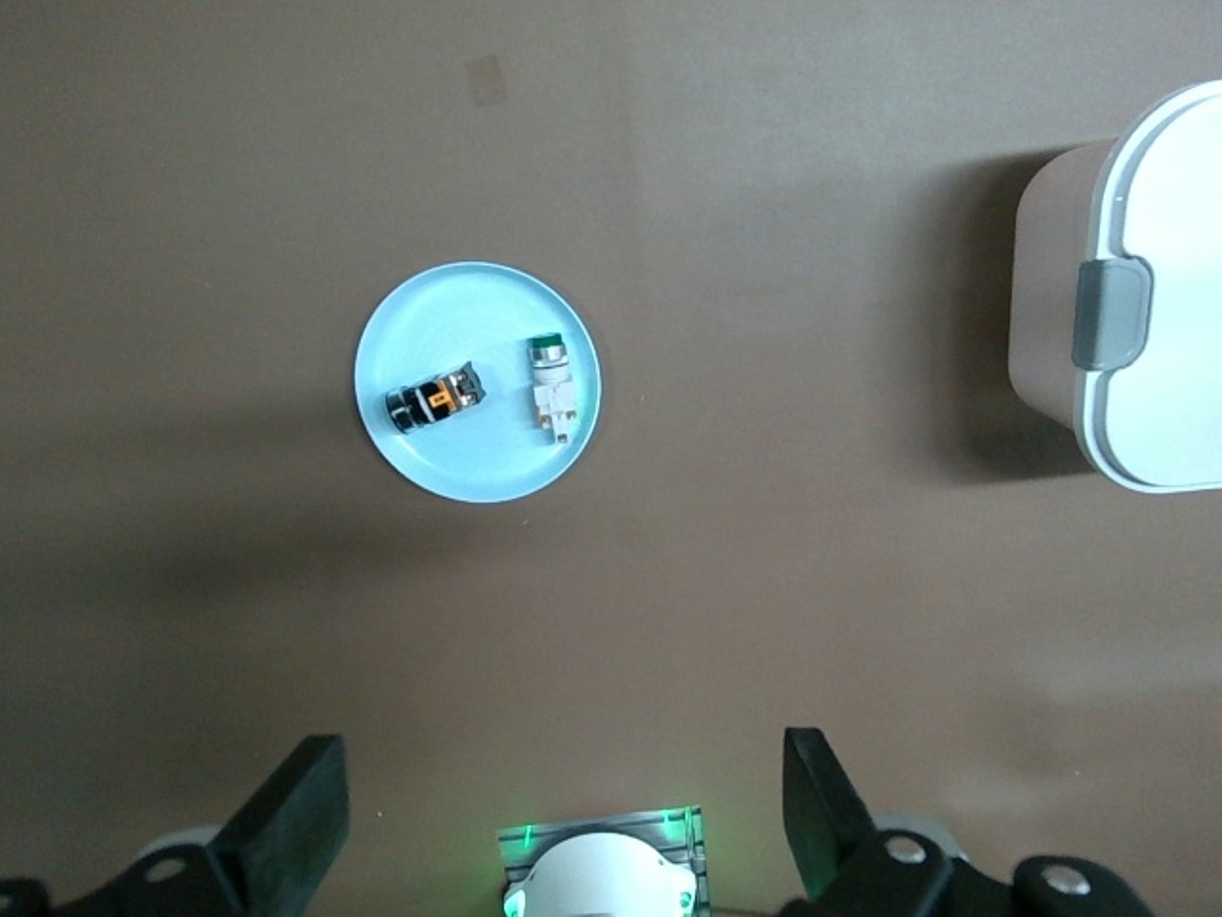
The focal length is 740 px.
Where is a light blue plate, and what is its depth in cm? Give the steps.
Pixel: (468, 310)
Opposite edges: (356, 382), (600, 382)
Apparent span = 600 - 356 = 244 px
Actual span ≈ 18.6 cm
Distance = focal length · actual span / apparent span = 740 · 18.6 / 244 = 56.4 cm
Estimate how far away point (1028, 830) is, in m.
0.729
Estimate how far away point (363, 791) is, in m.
0.683
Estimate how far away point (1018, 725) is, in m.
0.692
